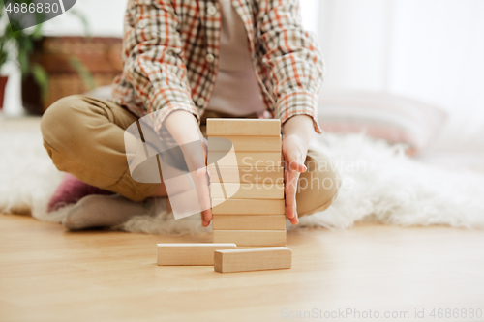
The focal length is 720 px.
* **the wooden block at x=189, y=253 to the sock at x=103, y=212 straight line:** 18.6cm
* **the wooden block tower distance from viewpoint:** 74.5cm
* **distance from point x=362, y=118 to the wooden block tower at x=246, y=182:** 54.6cm
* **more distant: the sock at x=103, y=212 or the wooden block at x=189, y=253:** the sock
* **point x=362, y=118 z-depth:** 124.2cm
